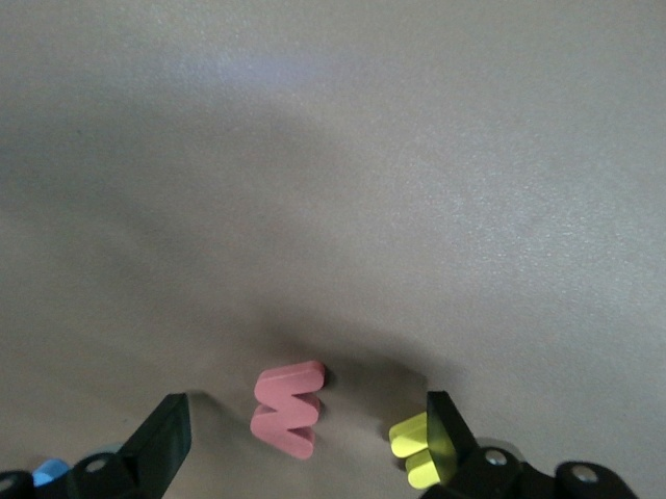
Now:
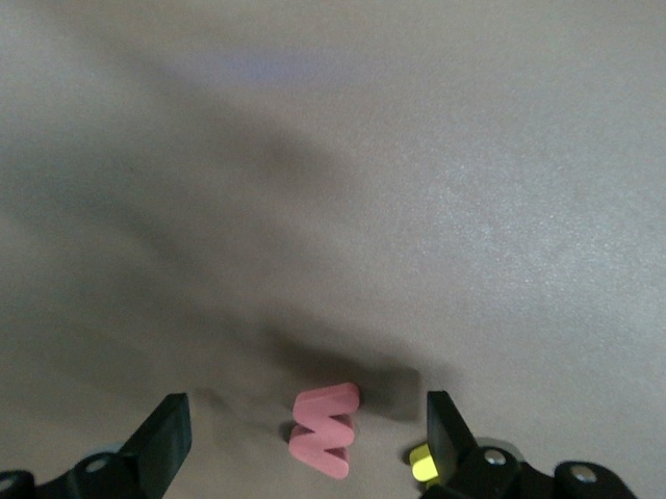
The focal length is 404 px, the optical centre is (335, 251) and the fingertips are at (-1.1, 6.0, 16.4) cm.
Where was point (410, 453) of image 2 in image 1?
[383, 434]
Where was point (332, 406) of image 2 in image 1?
[295, 385]
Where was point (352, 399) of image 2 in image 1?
[316, 377]
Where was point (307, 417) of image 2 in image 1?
[269, 396]
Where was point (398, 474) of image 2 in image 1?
[366, 454]
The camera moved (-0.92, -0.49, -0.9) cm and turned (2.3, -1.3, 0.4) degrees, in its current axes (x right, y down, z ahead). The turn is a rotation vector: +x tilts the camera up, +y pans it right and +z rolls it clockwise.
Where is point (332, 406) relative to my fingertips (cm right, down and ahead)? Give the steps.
In image 1: (295, 385)
Lens distortion: small
With the camera's turn undone = (295, 385) rotated by (-2.3, 1.3, -0.4) degrees = (305, 403)
Parallax in x = 305 - 332 = -27 px
Pixels from centre = 305 - 335 = -30 px
Depth = (focal length · move right - pixels from centre · move ahead) / parallax = (404 · (-0.92) - (-30) · (-0.9)) / (-27) = (-371.68 - 27) / (-27) = -398.68 / (-27) = 14.8 cm
Right of the camera = (x - centre x) · depth / focal length = (332 - 335) · 14.8 / 404 = -0.1 cm
Down from the camera = (y - centre y) · depth / focal length = (406 - 251) · 14.8 / 404 = 5.7 cm
From the fingertips = (right, down, depth) - fingertips = (-0.1, 5.7, 14.8) - (-1.1, 6.0, 16.4) = (1.0, -0.3, -1.6) cm
Between the fingers? yes
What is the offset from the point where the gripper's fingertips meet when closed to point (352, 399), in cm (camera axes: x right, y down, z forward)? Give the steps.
In image 1: (316, 377)
Lens distortion: small
With the camera's turn undone = (316, 377) rotated by (-2.3, 1.3, -0.4) degrees = (326, 395)
Parallax in x = 326 - 352 = -26 px
Pixels from centre = 326 - 335 = -9 px
Depth = (focal length · move right - pixels from centre · move ahead) / parallax = (404 · (-0.92) - (-9) · (-0.9)) / (-26) = (-371.68 - 8.1) / (-26) = -379.78 / (-26) = 14.6 cm
Right of the camera = (x - centre x) · depth / focal length = (352 - 335) · 14.6 / 404 = 0.6 cm
Down from the camera = (y - centre y) · depth / focal length = (399 - 251) · 14.6 / 404 = 5.3 cm
From the fingertips = (right, down, depth) - fingertips = (0.6, 5.3, 14.6) - (-1.1, 6.0, 16.4) = (1.7, -0.7, -1.8) cm
Between the fingers? yes
